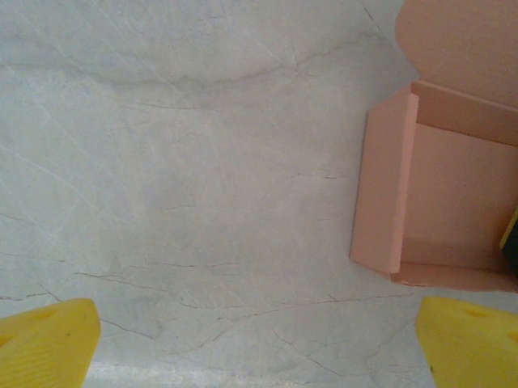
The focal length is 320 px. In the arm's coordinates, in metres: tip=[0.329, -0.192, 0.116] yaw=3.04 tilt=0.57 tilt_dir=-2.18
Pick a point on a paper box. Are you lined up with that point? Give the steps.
Paper box: at (437, 202)
Spot straight below the gripper: (206, 262)
Error right in the picture ≈ 0.160 m
Error up in the picture ≈ 0.034 m
Picture right, in the arm's axes = (cos(yaw), sin(yaw)) = (cos(3.04), sin(3.04)) = (-0.995, 0.101)
Picture up, in the arm's axes = (-sin(yaw), cos(yaw)) = (-0.101, -0.995)
Move = error right · picture right + error up · picture up = 0.160 · (-0.995, 0.101) + 0.034 · (-0.101, -0.995) = (-0.163, -0.018) m
Goal = tip + move = (0.329, -0.192) + (-0.163, -0.018) = (0.166, -0.210) m
Length of the move = √((-0.163)² + (-0.018)²) = 0.164 m
Lined up (within 0.02 m)? 0.164 ≥ 0.02, so no
